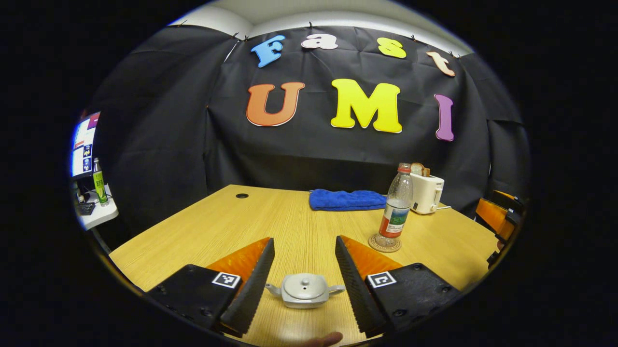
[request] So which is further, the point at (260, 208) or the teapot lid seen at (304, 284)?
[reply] the point at (260, 208)
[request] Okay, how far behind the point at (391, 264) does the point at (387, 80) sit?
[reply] 19.0 inches
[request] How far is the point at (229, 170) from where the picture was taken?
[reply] 29.9 inches
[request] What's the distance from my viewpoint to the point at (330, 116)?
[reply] 25.8 inches
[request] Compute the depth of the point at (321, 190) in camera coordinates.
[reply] 25.6 inches
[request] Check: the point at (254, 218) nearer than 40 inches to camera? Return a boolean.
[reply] true
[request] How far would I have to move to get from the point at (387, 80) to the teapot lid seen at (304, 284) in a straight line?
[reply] 36.4 inches
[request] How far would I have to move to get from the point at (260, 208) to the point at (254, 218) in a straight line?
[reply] 2.9 inches
